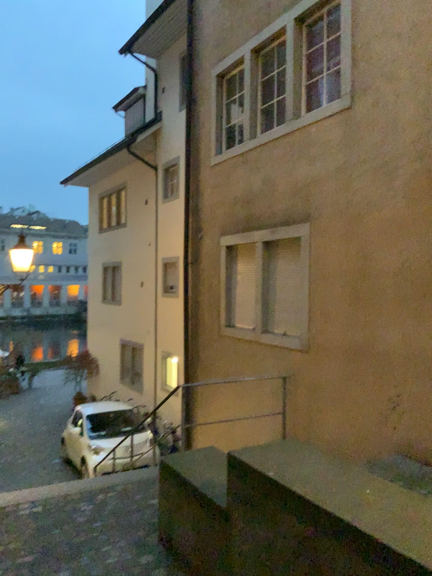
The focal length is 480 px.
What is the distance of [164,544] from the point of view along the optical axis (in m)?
3.57

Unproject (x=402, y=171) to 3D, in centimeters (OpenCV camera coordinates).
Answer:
(177, -105, 452)

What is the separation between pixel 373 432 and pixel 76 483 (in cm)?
303

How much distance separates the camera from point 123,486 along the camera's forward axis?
4.70 metres

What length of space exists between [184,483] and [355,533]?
165cm

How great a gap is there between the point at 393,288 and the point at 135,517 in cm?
312

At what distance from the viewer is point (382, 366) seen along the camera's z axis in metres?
4.72

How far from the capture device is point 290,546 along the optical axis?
2.35 meters

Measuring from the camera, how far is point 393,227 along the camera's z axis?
181 inches

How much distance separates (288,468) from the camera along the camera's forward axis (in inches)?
100

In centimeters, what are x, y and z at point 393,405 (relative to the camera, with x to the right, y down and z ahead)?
(171, 118, 458)

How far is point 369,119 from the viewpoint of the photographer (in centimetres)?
488

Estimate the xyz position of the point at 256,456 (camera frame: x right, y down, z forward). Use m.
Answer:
(0.24, 1.00, 2.74)

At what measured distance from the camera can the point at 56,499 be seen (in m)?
4.38

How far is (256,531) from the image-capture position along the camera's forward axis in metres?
2.60
